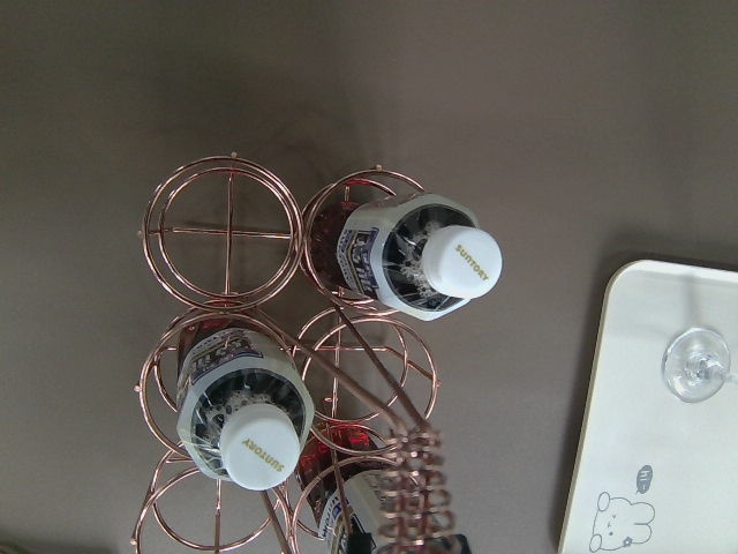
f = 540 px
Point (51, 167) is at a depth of 387 millimeters.
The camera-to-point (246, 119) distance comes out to 407 millimeters.
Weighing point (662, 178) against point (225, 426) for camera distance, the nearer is point (225, 426).
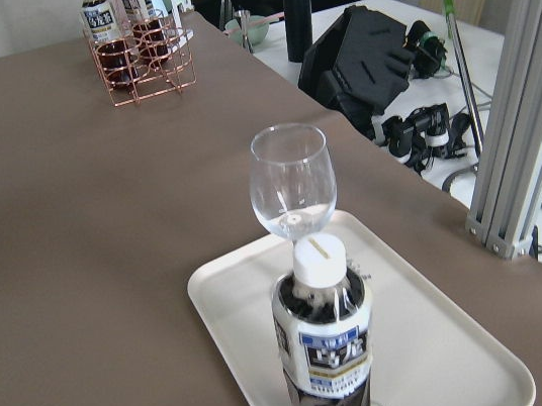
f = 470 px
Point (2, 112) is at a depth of 981 millimeters.
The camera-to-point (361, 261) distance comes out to 541 millimeters.
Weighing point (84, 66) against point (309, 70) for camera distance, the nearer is point (309, 70).
